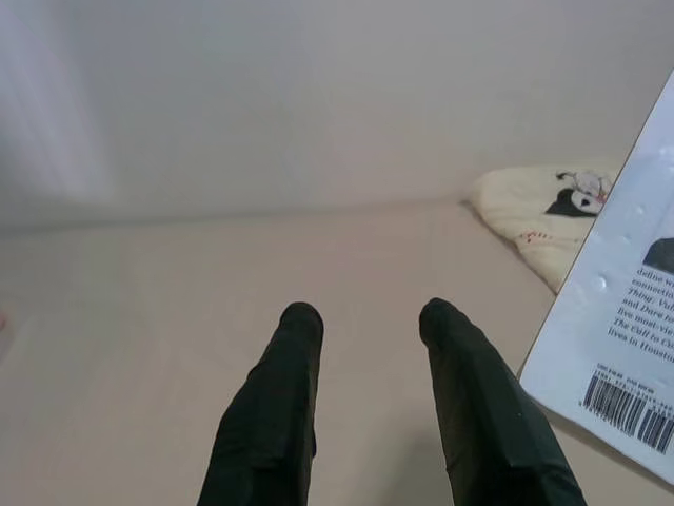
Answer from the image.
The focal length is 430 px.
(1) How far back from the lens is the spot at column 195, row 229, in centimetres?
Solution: 86.2 cm.
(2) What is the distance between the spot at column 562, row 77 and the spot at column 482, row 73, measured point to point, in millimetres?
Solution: 182 mm.
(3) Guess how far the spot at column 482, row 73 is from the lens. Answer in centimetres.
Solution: 87.9 cm.
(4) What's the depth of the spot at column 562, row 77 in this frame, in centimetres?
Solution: 90.7 cm.
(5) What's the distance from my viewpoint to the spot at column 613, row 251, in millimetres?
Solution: 171 mm.
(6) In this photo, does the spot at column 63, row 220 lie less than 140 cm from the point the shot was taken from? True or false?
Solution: True.
